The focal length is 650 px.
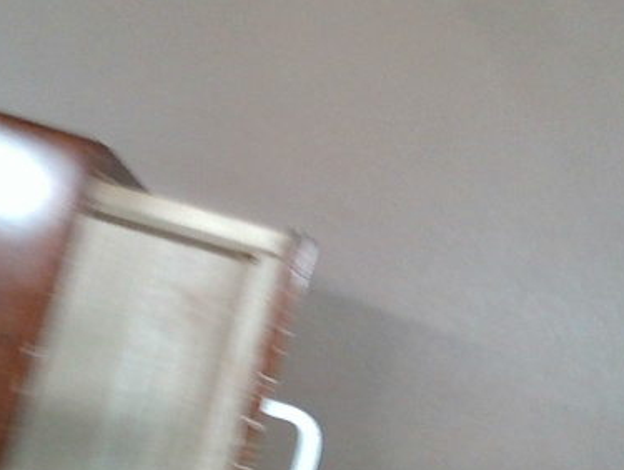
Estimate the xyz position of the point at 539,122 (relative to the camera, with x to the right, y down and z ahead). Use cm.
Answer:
(17.2, -8.4, 50.2)

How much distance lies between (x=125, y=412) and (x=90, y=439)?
2.3 centimetres

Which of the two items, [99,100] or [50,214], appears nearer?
[50,214]

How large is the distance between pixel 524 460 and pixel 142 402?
0.292 metres

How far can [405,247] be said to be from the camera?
1.582 ft

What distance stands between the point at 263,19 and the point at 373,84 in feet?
0.315

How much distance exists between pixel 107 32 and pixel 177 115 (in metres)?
0.082

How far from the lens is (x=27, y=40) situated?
0.476 metres

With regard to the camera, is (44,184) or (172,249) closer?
(44,184)

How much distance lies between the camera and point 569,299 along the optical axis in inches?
19.19

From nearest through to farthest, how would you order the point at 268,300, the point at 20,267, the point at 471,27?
the point at 20,267, the point at 268,300, the point at 471,27

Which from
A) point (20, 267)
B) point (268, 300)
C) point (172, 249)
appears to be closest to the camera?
point (20, 267)

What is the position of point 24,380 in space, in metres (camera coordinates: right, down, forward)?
(-0.114, 0.058, 0.246)

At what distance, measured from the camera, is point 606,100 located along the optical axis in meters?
0.508

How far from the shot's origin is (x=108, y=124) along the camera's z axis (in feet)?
1.554

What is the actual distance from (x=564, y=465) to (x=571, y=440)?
1.9cm

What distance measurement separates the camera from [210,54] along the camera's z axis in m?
0.486

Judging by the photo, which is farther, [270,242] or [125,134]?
[125,134]

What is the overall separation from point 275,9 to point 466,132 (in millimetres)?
171

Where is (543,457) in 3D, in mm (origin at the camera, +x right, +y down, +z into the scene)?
(169, 163, 471)

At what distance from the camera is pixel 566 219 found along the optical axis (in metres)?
0.494

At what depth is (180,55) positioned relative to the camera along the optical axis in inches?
19.06

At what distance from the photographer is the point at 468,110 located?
49.8 centimetres
